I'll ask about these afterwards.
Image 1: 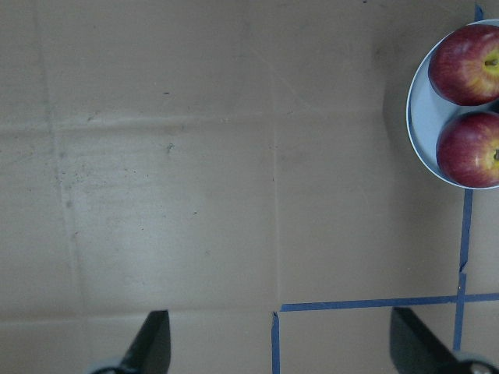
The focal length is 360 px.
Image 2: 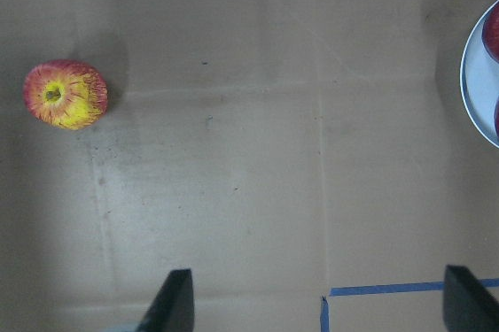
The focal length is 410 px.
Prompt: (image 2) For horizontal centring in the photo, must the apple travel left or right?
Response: Right.

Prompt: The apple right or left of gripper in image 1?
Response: Right.

